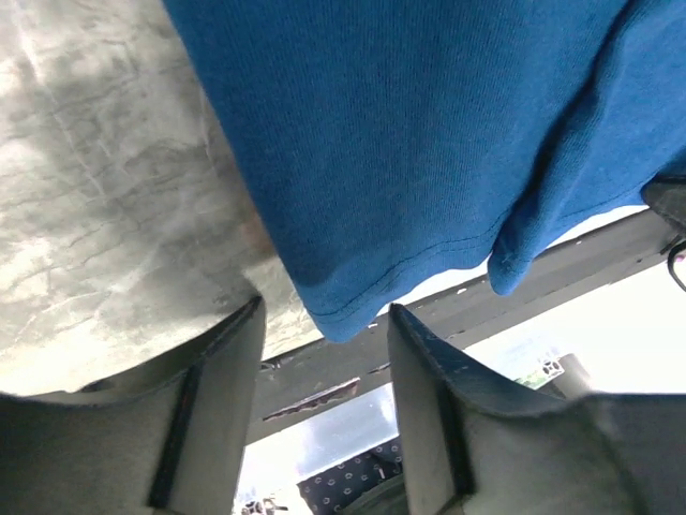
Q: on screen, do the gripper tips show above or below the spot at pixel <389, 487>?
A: above
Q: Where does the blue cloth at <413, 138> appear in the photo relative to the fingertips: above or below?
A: above
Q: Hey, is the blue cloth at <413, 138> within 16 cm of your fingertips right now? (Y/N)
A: Y
